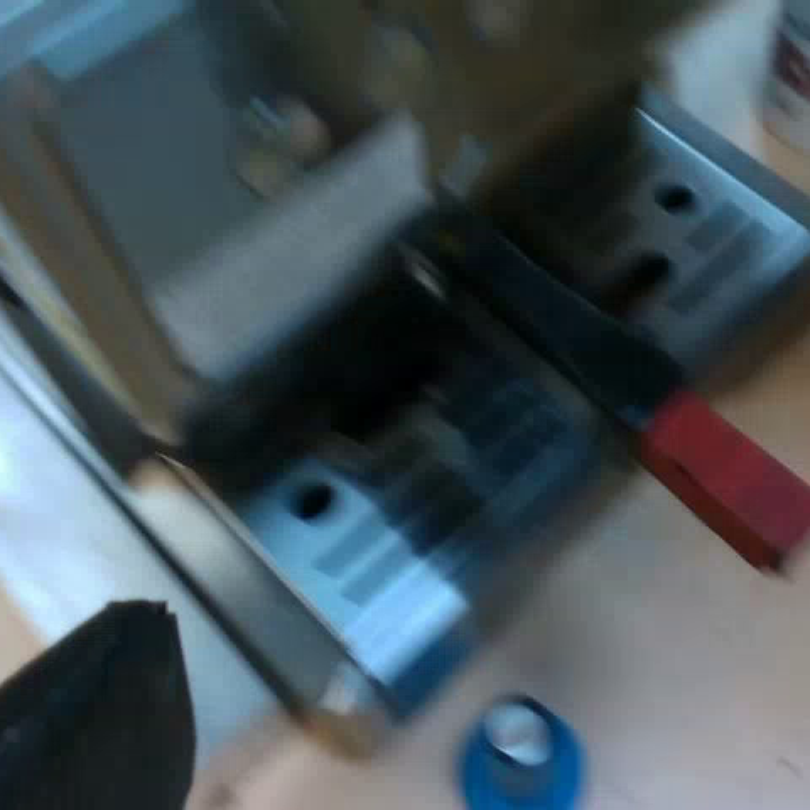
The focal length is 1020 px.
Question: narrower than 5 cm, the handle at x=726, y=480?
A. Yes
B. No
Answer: A.

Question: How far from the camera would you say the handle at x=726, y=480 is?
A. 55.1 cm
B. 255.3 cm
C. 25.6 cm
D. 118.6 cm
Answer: C.

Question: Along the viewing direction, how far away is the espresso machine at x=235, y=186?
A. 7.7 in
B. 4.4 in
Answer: A.

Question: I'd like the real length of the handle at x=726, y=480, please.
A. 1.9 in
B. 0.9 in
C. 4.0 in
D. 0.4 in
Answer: A.

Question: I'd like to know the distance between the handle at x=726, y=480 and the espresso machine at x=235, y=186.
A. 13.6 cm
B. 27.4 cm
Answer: A.

